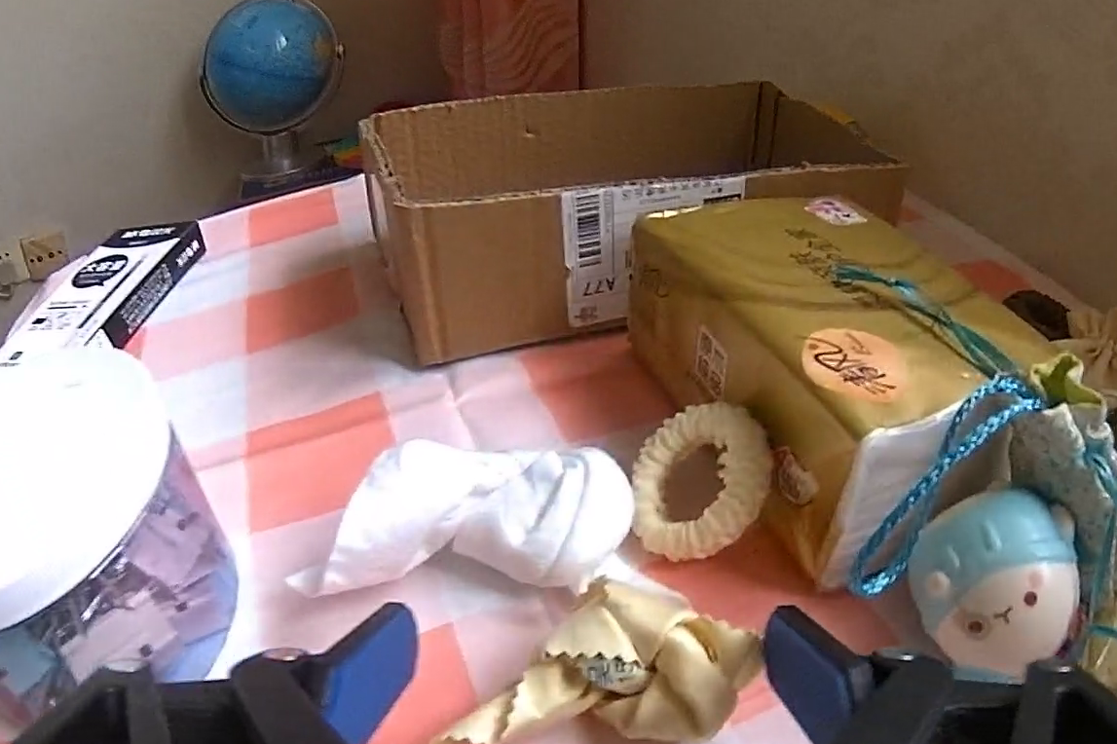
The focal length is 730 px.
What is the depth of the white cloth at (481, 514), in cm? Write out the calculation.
Real size ~ 7.6 cm
Edges: (342, 519), (633, 510)
Size in pixels = sqrt((633 - 342)**2 + (519 - 510)**2) = 291 px
Depth = focal length * real size / size in pixels = 730 * 7.6 / 291 = 19.1 cm
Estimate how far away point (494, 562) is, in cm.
19.3
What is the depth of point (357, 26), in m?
1.030
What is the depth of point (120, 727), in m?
0.076
